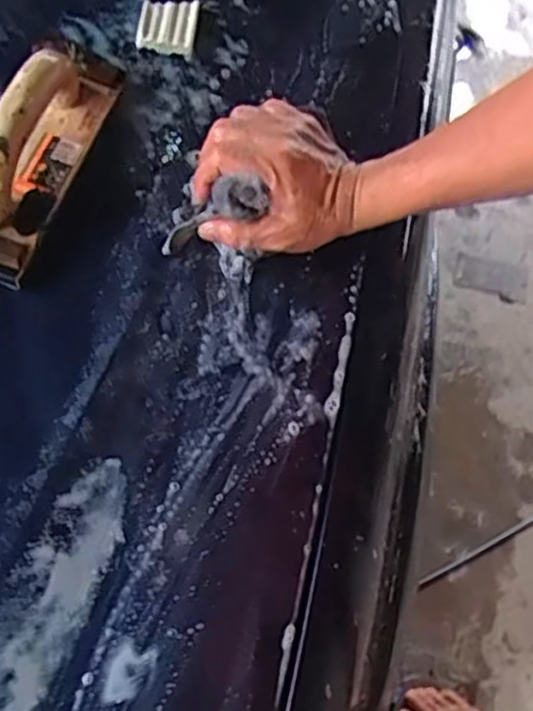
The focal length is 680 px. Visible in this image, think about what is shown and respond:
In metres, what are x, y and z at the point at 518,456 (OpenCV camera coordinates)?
(0.732, 0.307, 2.068)

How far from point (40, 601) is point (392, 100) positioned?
22.26 inches

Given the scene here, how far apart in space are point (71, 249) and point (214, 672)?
33.8 cm

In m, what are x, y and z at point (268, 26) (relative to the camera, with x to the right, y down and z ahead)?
(-0.003, -0.311, 0.709)

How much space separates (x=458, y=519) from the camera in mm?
1893

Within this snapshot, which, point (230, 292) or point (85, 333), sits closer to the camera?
point (85, 333)

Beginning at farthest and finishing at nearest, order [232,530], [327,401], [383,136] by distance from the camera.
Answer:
[383,136] > [327,401] > [232,530]

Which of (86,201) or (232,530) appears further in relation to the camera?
(86,201)

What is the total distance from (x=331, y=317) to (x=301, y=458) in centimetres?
12.7

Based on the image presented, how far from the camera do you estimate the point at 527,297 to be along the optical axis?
8.231 ft

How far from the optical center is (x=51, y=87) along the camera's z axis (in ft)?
1.765

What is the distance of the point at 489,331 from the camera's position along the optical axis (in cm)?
238.0

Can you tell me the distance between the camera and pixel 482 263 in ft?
8.387

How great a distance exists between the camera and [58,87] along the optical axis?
1.827 ft

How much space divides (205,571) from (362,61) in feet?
1.707

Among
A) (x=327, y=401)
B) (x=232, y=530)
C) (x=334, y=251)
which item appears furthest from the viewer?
(x=334, y=251)

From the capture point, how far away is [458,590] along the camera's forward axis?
1.769 m

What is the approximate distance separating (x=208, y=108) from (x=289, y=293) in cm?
19.5

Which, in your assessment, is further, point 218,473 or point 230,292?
point 230,292

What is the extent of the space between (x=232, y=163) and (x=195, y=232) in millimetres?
62

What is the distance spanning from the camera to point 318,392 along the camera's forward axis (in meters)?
0.552

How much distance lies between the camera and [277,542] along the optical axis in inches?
19.57

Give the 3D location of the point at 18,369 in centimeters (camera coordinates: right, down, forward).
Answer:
(-18.6, 1.0, 49.3)
